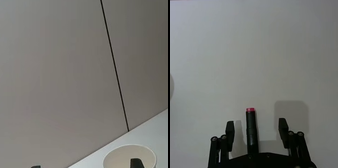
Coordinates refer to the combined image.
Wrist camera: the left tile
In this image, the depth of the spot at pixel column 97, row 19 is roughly 20.7 in.
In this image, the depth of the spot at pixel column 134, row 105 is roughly 24.6 in.
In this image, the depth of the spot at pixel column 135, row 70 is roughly 24.0 in.
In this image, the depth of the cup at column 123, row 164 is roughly 15.1 in.
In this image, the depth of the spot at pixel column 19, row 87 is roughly 17.9 in.
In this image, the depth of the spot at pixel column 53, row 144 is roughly 20.2 in.
